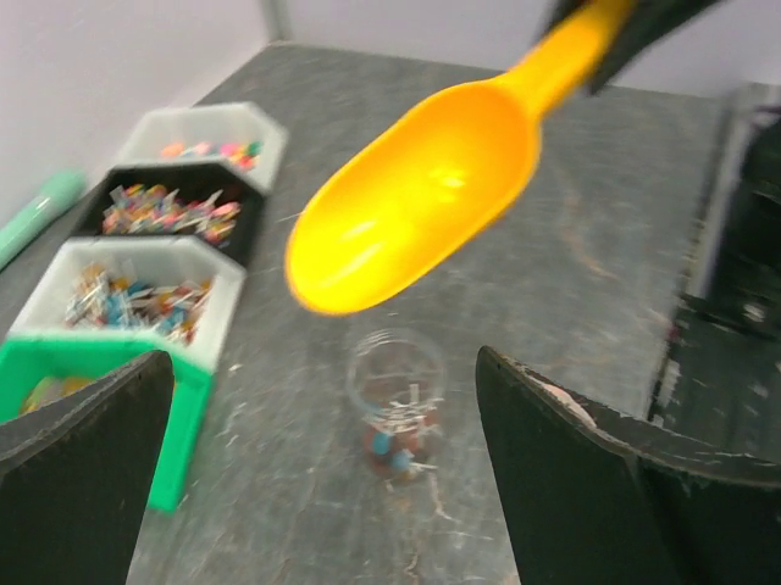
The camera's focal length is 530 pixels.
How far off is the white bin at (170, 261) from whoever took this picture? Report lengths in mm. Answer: 526
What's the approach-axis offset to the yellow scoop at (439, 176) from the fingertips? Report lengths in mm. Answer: 110
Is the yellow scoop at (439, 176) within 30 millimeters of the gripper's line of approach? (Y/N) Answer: N
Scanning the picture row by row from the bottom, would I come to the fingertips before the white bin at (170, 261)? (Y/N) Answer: Y
